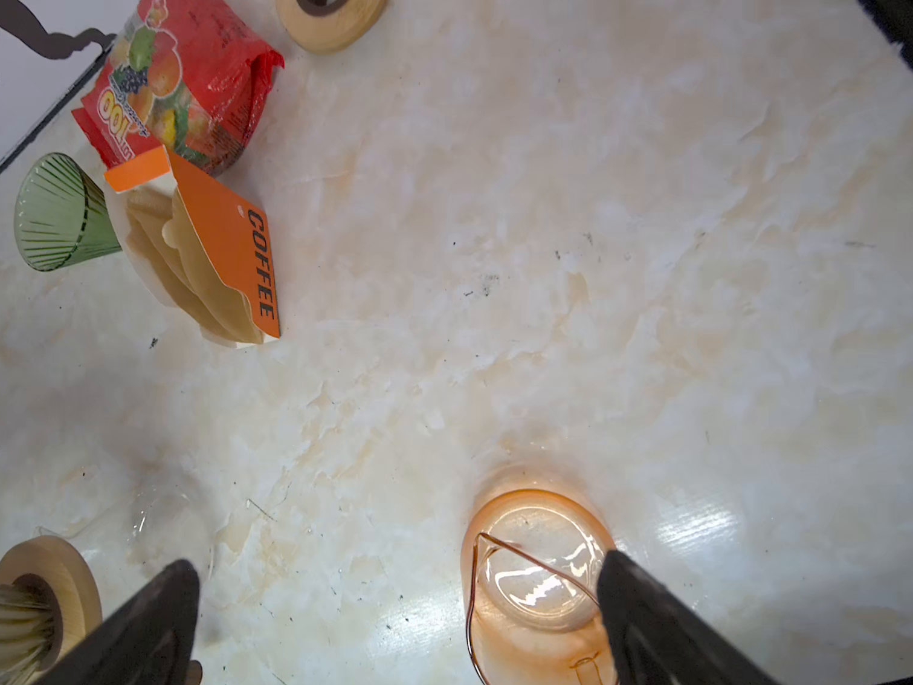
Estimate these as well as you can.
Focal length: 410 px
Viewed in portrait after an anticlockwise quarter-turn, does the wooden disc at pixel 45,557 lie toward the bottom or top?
bottom
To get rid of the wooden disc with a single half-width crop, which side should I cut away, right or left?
left
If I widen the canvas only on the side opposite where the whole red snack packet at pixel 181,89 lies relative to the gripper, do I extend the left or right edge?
right
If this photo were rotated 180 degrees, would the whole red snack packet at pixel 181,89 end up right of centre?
yes
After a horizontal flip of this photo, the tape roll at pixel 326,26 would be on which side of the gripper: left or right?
right
